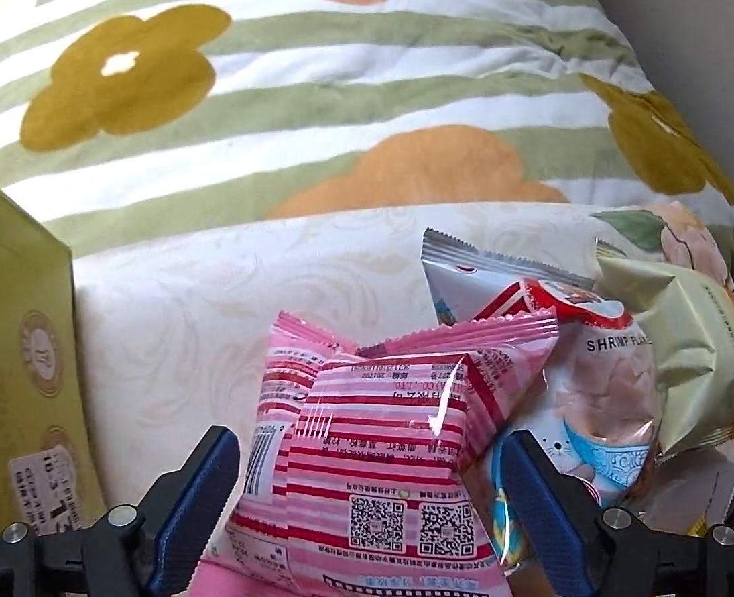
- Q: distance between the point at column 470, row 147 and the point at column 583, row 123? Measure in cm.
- 16.7 centimetres
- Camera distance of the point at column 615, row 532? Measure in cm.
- 6.0 centimetres
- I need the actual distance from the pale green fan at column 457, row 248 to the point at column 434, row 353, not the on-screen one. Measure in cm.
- No pale green fan in view, so I can't say.
